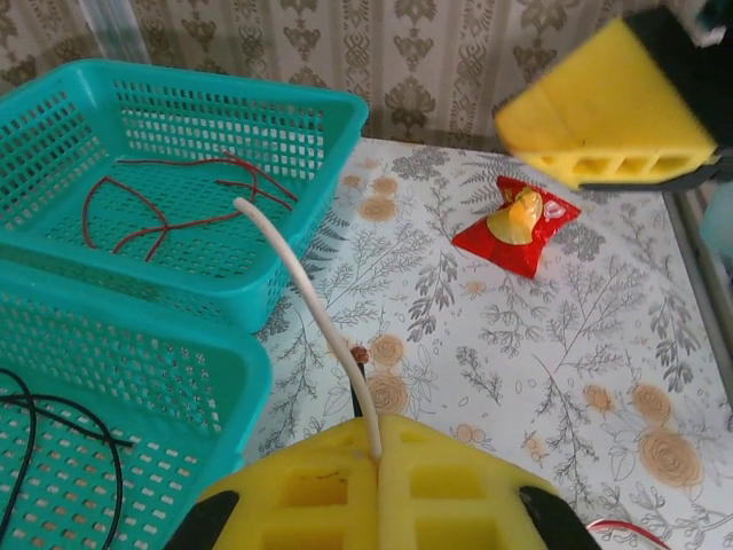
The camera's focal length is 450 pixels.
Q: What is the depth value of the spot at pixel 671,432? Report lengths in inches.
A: Approximately 12.4 inches.
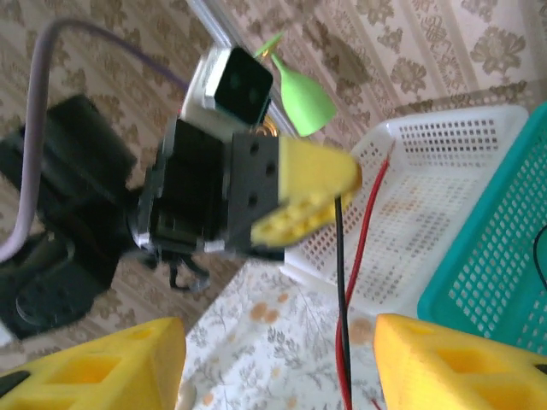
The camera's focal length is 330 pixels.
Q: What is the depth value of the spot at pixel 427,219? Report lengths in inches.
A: Approximately 20.7 inches.
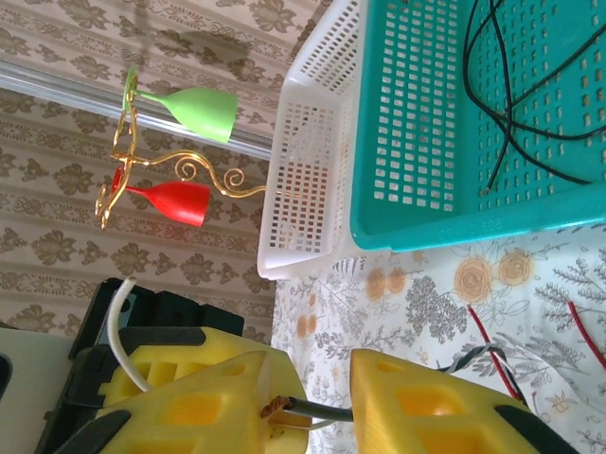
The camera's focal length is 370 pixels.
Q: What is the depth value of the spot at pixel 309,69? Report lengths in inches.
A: Approximately 23.0 inches.
